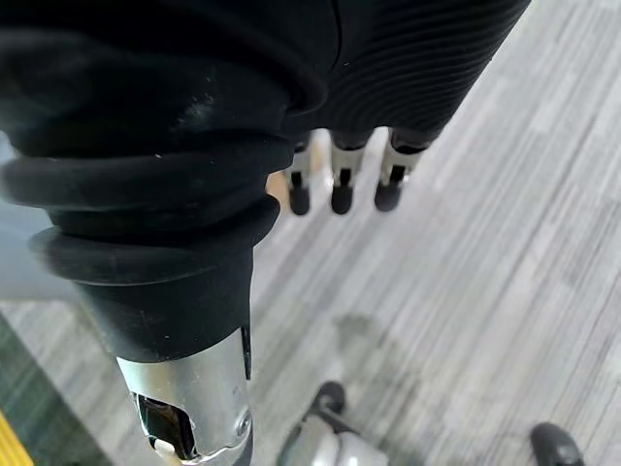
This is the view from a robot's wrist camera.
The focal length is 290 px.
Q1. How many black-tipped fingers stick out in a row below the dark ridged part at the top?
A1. Three

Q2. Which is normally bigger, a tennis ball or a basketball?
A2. A basketball is normally bigger than a tennis ball.

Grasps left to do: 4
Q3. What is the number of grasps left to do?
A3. 4 grasps

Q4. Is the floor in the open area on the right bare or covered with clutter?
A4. Mostly bare

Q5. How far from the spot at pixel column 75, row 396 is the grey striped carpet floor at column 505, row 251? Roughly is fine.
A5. About 0.94 m apart.

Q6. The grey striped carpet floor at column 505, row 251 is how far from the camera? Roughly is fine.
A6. 0.56 m, roughly.

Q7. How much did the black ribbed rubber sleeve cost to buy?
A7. The photo can't tell me what the sleeve cost.

